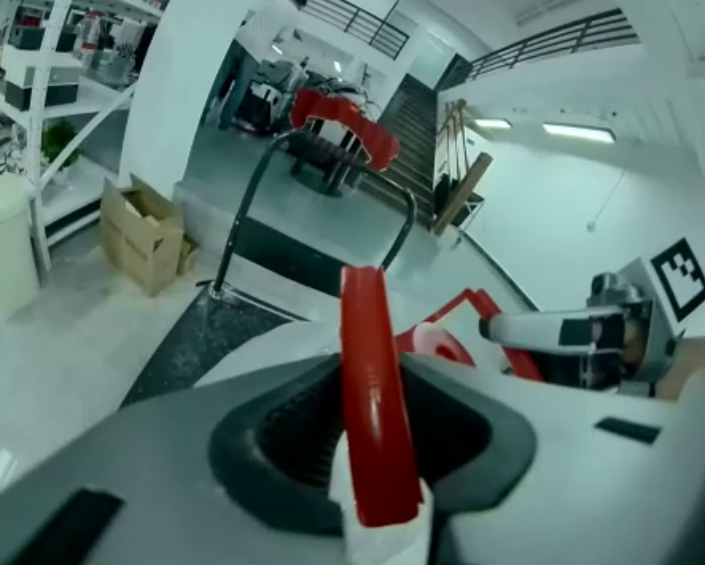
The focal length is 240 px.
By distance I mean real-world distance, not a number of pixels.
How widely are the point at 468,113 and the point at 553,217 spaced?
3233mm

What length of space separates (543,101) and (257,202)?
389.8 centimetres

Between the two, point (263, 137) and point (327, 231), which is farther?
point (263, 137)

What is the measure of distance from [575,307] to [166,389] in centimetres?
336.4

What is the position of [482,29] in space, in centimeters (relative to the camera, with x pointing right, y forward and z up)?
(331.7, 350.9, 630.4)

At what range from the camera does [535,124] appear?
297.6 cm

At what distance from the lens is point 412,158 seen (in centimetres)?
352.9

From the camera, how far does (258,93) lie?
221.7cm

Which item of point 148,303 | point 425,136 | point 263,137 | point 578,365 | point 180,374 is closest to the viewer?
point 578,365

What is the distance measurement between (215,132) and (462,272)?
2.96 metres

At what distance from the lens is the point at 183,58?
0.56m

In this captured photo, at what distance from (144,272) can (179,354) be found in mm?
410

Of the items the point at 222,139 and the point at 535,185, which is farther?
the point at 535,185

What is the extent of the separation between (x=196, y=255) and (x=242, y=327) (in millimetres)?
507

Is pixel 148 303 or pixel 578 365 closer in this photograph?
pixel 578 365

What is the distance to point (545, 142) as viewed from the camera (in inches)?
114.24

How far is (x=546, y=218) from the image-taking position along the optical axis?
2737 mm

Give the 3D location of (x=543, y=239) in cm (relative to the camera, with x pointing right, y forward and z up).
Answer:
(264.8, 273.6, 50.3)

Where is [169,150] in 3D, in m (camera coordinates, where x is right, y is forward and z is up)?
(-0.837, 0.832, 0.552)

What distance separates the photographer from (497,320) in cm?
17.8

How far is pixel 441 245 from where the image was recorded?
2.79 m

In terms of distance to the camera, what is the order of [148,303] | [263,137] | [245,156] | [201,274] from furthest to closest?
[263,137], [245,156], [201,274], [148,303]

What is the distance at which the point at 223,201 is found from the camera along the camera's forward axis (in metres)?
1.14
